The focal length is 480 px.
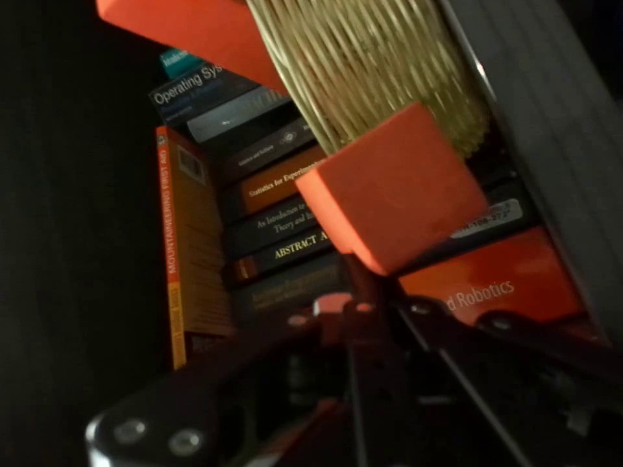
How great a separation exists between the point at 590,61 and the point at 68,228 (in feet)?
1.306

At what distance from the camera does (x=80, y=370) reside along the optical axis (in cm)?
36.6

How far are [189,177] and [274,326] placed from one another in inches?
12.24

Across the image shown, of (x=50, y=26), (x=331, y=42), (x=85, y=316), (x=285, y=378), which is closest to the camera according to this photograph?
(x=285, y=378)

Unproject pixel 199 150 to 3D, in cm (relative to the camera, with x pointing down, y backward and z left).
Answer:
(-7.7, -43.1, 10.3)

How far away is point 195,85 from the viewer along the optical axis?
410 millimetres

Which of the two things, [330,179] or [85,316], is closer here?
[330,179]

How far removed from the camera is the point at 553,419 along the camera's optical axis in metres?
0.082

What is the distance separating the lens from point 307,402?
0.408 ft

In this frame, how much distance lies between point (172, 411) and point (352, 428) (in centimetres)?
3.3

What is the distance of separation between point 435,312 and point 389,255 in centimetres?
2.6

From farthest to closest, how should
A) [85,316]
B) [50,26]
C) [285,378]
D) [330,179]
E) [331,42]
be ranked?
[50,26] → [85,316] → [331,42] → [330,179] → [285,378]

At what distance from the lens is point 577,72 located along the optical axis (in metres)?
0.138

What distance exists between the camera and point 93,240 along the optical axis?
0.424m

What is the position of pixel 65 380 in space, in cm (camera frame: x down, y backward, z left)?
(11.2, -35.3, 18.8)

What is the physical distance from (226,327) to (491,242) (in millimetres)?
208

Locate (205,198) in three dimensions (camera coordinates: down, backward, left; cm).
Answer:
(-3.1, -41.8, 9.5)

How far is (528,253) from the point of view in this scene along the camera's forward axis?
0.901 feet

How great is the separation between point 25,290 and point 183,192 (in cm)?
14.2

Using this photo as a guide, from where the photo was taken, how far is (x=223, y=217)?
42.4 cm

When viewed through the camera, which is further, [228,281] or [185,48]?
[228,281]

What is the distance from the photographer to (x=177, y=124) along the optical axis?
16.72 inches
